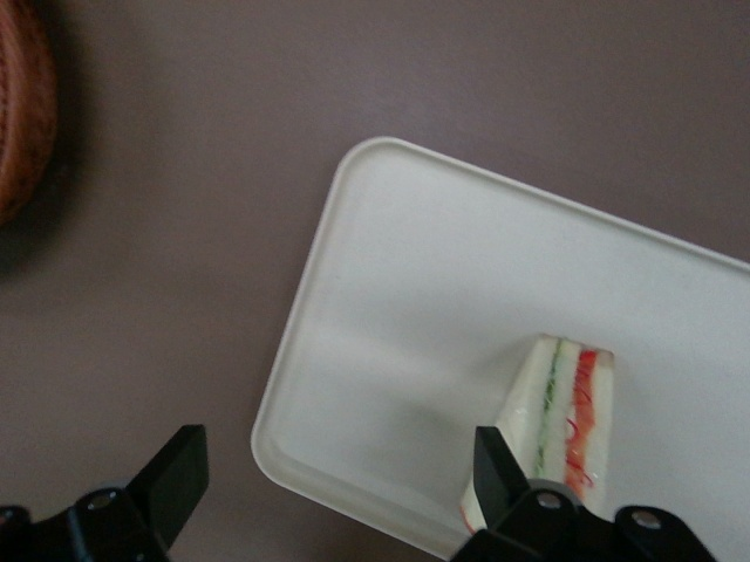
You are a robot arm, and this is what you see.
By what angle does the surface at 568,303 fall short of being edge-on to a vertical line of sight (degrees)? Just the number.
90

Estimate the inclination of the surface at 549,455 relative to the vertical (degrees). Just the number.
34

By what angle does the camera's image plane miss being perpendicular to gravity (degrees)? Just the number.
14

